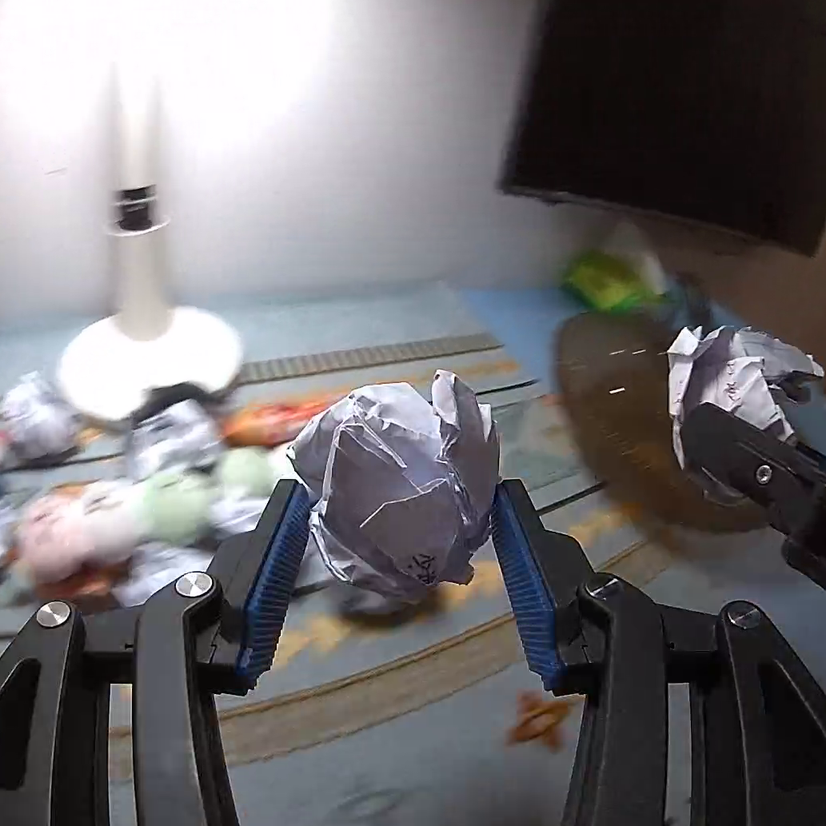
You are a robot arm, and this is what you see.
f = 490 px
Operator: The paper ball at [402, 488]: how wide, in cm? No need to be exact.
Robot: Looks like 5 centimeters.
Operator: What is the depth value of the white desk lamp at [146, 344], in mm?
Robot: Approximately 375 millimeters.
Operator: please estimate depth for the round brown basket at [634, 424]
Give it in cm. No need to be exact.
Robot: The depth is 41 centimeters.
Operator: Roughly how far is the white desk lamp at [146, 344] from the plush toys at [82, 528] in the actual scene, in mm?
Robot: Roughly 208 millimeters.
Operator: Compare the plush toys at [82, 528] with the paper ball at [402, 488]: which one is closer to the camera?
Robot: Going with the paper ball.
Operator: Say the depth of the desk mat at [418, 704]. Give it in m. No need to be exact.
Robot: Close to 0.20 meters.
